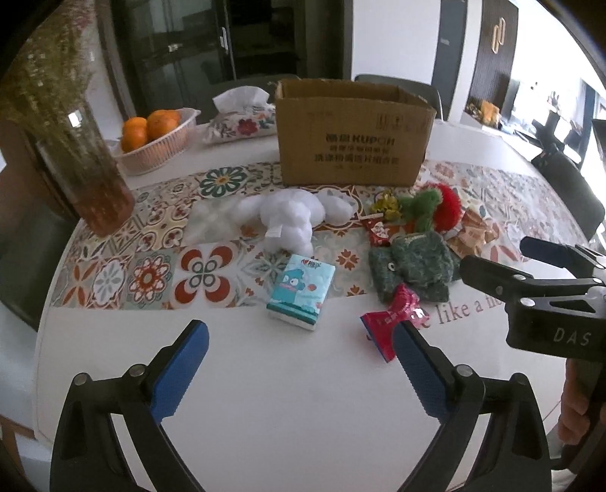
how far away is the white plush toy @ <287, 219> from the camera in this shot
Estimated at 0.251 m.
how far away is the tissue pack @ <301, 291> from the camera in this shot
Estimated at 0.235 m.
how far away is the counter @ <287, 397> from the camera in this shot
Estimated at 0.200 m.
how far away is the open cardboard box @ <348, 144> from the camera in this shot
Estimated at 0.303 m.
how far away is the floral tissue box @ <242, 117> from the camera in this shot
Estimated at 0.455 m.
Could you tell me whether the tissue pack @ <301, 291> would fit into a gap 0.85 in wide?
Nope
